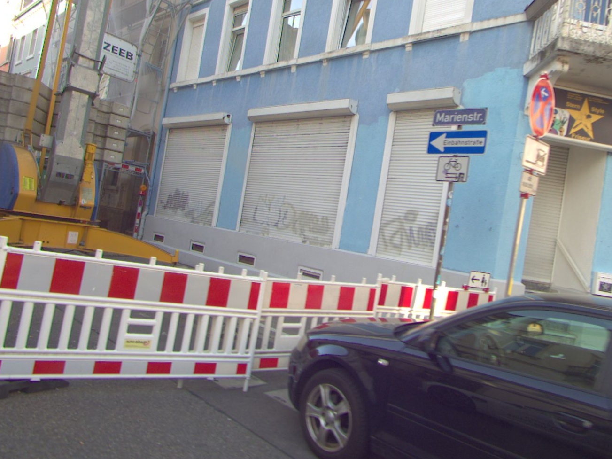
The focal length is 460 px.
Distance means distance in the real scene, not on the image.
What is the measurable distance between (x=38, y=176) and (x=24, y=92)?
2254 mm

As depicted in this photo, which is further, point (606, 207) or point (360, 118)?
point (360, 118)

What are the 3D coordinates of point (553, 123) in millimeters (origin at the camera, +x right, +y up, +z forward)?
(2655, 1098, 4751)

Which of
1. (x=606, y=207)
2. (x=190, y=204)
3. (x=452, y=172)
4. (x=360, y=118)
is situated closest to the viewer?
(x=452, y=172)

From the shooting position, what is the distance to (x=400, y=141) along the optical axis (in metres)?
8.26

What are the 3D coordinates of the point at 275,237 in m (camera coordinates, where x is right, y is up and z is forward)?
(-0.66, -0.17, 10.46)

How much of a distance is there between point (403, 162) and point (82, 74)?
6.51m

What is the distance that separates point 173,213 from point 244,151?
3497 mm

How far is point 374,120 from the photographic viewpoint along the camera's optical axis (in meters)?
8.80

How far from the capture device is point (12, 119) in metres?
10.8

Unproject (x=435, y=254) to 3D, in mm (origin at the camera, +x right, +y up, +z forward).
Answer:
(2140, -406, 7486)

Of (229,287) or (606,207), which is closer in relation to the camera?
(606,207)

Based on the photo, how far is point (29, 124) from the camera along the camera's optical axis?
10.8 m

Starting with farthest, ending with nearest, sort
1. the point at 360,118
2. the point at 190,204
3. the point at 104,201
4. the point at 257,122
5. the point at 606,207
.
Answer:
the point at 104,201 → the point at 190,204 → the point at 257,122 → the point at 360,118 → the point at 606,207

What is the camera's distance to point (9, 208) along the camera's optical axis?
9671 millimetres

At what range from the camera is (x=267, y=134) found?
1109cm

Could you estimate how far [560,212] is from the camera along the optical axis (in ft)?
25.8

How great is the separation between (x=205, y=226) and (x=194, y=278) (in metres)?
2.54

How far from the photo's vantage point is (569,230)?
298 inches

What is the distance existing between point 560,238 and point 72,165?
9.45 meters

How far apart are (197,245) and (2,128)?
4.94 m

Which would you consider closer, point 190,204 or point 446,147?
point 446,147

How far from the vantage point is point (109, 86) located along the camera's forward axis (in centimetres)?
1586
